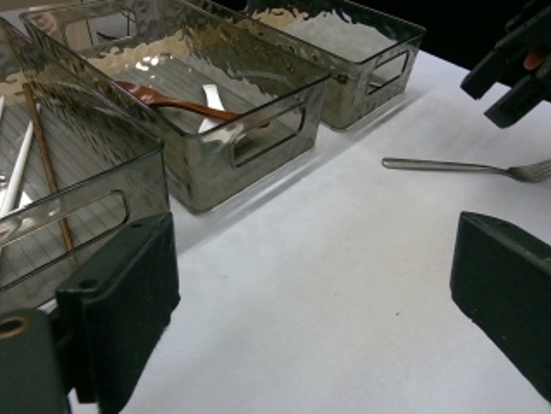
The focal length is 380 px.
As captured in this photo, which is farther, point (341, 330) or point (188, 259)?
point (188, 259)

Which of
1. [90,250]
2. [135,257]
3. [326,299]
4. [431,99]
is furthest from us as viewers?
[431,99]

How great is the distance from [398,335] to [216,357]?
0.117 m

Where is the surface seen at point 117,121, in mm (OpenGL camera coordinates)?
(-115, 62, -275)

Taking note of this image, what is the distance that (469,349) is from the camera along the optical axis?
0.778ft

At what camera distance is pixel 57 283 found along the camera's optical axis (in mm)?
230

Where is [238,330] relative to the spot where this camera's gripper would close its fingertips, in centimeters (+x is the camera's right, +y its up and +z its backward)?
(-3.6, -6.9, -12.1)

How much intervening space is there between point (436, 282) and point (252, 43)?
280 millimetres

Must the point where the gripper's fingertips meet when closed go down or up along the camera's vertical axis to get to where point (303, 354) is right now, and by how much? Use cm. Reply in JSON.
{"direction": "down", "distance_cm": 8.2}

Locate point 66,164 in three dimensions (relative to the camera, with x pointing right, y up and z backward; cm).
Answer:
(-17.7, 3.6, -32.0)

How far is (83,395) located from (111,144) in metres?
0.265

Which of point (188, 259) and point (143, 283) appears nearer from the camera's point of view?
point (143, 283)

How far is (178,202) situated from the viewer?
11.97 inches

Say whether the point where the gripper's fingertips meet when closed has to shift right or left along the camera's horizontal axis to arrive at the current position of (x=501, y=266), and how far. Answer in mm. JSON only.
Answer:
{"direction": "right", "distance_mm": 34}

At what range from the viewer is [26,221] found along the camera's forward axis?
190 mm

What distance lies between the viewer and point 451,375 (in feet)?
0.736

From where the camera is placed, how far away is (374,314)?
0.249 m

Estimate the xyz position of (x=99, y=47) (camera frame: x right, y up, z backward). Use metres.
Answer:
(-0.198, 0.179, -0.422)

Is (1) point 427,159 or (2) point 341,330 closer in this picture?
(2) point 341,330

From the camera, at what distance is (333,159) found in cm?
36.4

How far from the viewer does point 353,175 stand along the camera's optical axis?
34.9 centimetres

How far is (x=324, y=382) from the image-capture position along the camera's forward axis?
21.6cm

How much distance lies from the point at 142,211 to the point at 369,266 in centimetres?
16.6

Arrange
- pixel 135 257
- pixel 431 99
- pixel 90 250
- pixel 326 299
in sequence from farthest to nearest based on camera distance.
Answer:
pixel 431 99 > pixel 326 299 > pixel 90 250 > pixel 135 257

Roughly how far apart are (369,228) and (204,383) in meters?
0.171

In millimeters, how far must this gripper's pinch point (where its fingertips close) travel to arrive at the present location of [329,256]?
173

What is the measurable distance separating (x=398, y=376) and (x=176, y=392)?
0.424 feet
